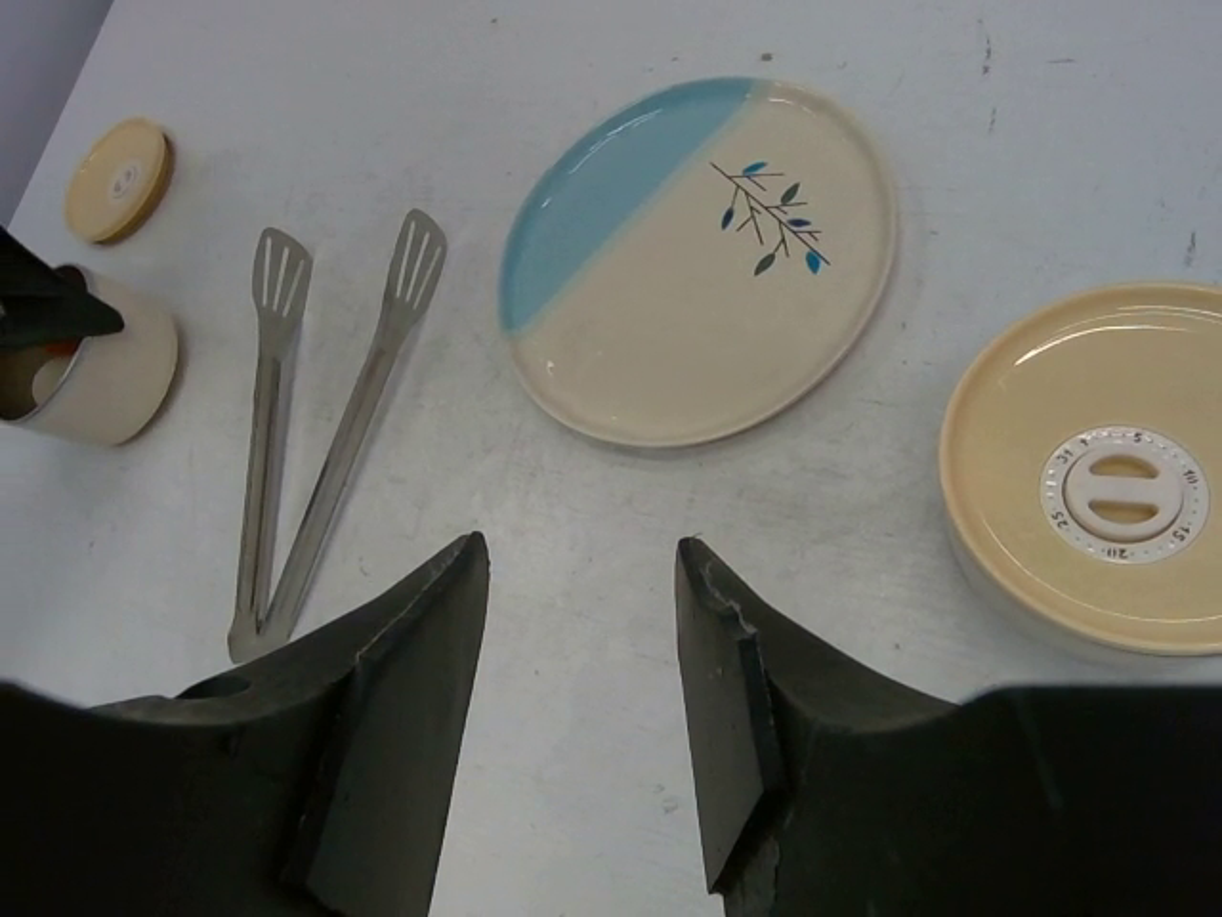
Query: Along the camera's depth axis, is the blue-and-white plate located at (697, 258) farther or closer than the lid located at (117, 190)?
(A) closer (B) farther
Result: A
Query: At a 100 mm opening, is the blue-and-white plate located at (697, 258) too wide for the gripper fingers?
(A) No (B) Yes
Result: B
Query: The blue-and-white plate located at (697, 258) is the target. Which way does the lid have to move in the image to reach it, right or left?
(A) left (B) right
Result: B
